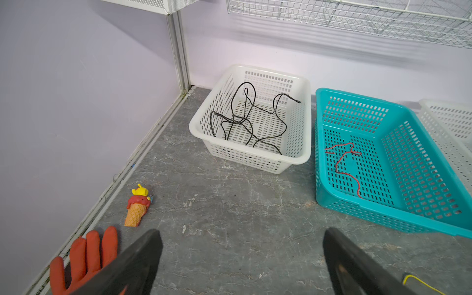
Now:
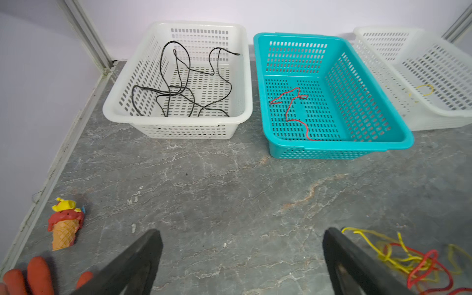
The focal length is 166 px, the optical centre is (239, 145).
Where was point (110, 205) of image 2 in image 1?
[170, 202]
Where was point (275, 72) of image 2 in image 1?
[329, 123]
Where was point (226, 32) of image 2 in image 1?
[291, 81]
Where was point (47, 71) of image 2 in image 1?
[151, 86]
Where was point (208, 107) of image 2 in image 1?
[262, 140]
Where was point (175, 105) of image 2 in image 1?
[234, 132]
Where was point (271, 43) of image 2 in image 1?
[331, 98]
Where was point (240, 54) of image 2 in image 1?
[302, 102]
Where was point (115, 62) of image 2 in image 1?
[193, 86]
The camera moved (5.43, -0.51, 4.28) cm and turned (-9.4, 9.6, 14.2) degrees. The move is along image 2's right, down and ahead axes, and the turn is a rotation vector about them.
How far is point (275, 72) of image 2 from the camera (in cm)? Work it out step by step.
Match in image 1: (329, 123)
Lens distortion: small, but non-square pixels can throw off triangulation
Depth by eye ~ 51.5 cm
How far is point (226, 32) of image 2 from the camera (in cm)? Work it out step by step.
Match in image 1: (291, 81)
Lens distortion: small, but non-square pixels can throw off triangulation
Depth by eye ~ 47.9 cm
